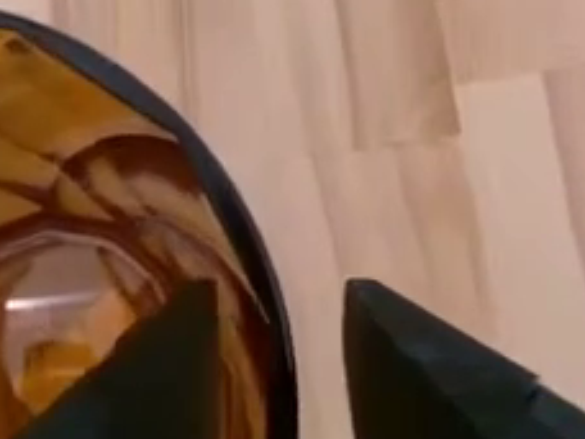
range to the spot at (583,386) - 20.8 cm
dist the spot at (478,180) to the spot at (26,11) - 12.3 cm
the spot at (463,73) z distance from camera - 21.3 cm
